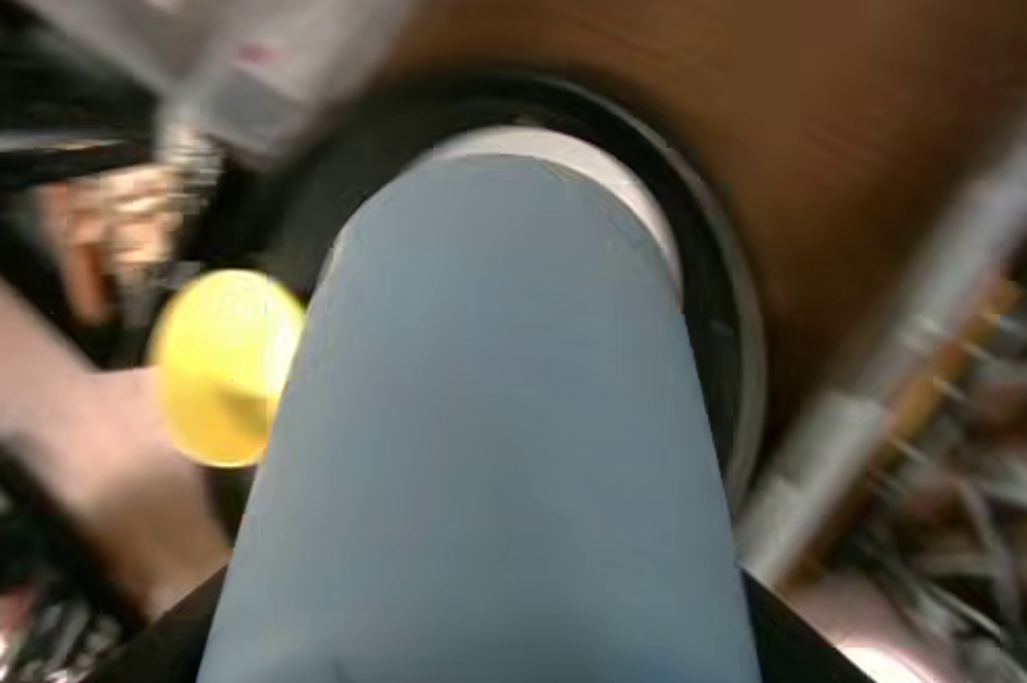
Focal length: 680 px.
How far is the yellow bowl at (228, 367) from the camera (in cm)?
42.5
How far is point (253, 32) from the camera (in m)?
0.361
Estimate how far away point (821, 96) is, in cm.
33.9
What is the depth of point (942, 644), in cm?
29.2
